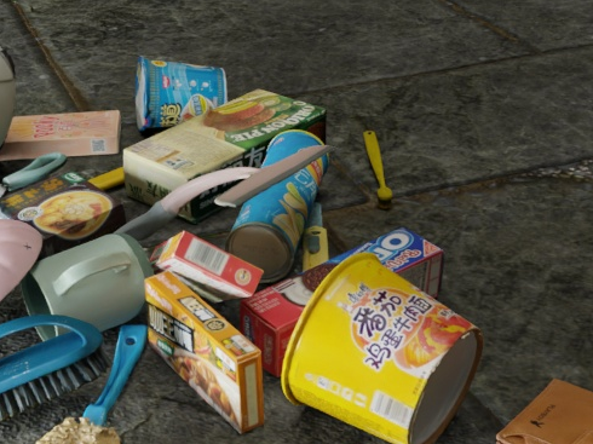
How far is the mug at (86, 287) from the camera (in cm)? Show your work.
Opposite edges: (21, 282), (145, 282)
True size across the view ≈ 11.2 cm
Size in the image = 145 − 21 = 124 px
Focal length ≈ 1110 px
Depth = focal length × true size ÷ size in the image = 1110 × 11.2 ÷ 124 = 100.3 cm
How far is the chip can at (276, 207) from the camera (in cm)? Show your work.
Opposite edges: (309, 133), (261, 282)
True size across the view ≈ 16.5 cm
Size in the image = √((309 − 261)² + (282 − 133)²) = 157 px
Depth = focal length × true size ÷ size in the image = 1110 × 16.5 ÷ 157 = 116.7 cm
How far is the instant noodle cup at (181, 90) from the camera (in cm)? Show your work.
Opposite edges: (134, 95), (227, 95)
True size across the view ≈ 12.0 cm
Size in the image = 227 − 134 = 93 px
Depth = focal length × true size ÷ size in the image = 1110 × 12.0 ÷ 93 = 143.2 cm
